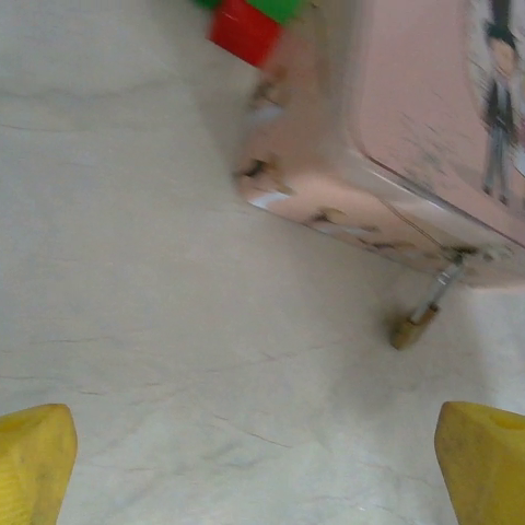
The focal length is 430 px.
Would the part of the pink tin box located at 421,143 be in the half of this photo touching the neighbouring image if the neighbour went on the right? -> yes
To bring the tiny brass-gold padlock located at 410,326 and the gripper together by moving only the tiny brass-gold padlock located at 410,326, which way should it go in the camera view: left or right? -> left
